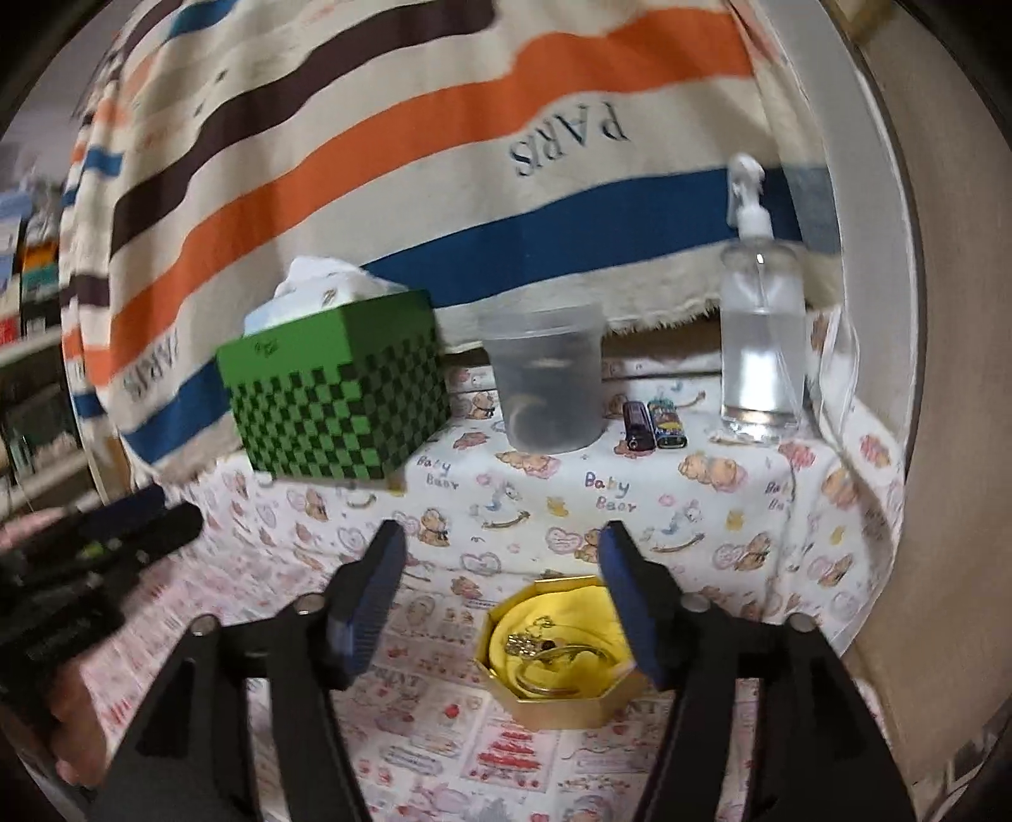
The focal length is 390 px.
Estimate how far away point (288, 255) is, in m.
0.349
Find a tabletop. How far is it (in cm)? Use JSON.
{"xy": [443, 747], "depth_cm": 18.7}
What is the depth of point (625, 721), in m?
0.186
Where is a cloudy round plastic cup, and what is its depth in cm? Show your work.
Location: (548, 380)
Edges: (540, 310), (549, 453)
Size in the image = sqrt((549 - 540)^2 + (453 - 310)^2) = 143 px
Actual size: about 10.2 cm
Depth = focal length * actual size / size in the image = 390 * 10.2 / 143 = 27.8 cm
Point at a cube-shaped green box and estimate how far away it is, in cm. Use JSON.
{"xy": [336, 399], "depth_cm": 26.1}
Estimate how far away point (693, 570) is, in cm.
25.3
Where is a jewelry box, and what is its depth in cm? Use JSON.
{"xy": [557, 652], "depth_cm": 24.6}
